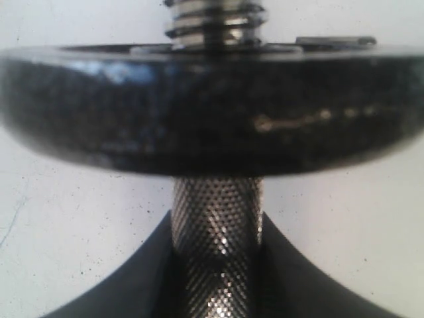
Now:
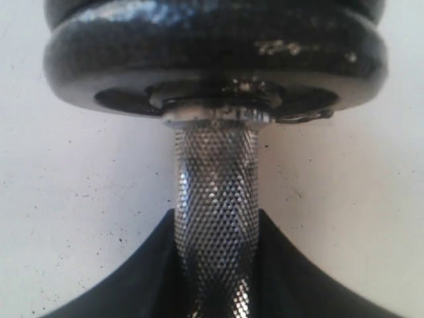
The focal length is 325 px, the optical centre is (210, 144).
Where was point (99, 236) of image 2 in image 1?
[131, 209]
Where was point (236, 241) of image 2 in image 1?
moved
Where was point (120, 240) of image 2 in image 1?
[148, 211]
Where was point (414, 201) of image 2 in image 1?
[401, 168]
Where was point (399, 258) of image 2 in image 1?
[390, 218]
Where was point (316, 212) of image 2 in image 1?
[313, 182]
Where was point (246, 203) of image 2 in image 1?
moved
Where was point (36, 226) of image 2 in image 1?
[80, 203]
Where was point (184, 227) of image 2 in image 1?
moved
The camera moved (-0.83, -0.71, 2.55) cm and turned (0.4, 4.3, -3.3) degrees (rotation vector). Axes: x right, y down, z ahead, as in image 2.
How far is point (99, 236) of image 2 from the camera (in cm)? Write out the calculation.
Match in image 1: (131, 209)
Lens distortion: small
With the camera's turn undone = (131, 209) rotated by (-0.4, -4.3, 3.3) degrees = (101, 207)
Shift in y = 207 − 236 = -29 px
Pixels from centre = 207 − 144 = 63 px
Depth = (focal length × move down − pixels from centre × move ahead) ÷ shift = (325 × (-0.71) − 63 × 2.55) ÷ (-29) = (-230.75 − 160.65) ÷ (-29) = -391.4 ÷ (-29) = 13.5 cm
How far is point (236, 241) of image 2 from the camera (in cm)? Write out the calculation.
Match in image 1: it moved, so can't triangulate
Depth by eye ≈ 8.1 cm
